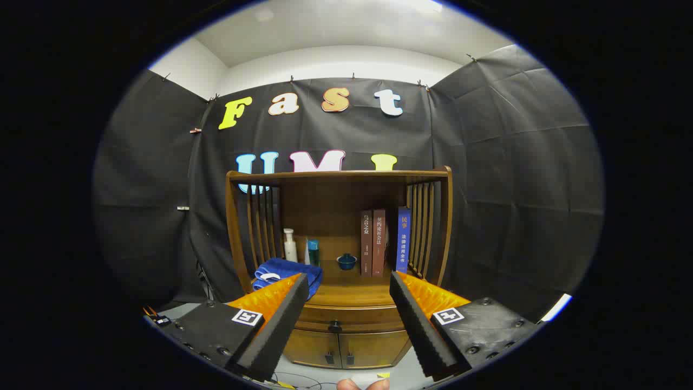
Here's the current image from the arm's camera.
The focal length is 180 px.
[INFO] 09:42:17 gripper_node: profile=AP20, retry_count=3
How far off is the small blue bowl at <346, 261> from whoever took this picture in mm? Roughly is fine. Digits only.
615
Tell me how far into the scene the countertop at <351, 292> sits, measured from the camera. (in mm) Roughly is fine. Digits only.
459
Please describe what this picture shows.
The picture shows a wide-angle view of an open two-jawed gripper in front of a wooden piece of furniture holding several items, with dark sheeting and colourful letters behind it.
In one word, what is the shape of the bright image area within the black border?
Oval
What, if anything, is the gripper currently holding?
Nothing; it is empty.
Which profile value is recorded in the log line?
AP20
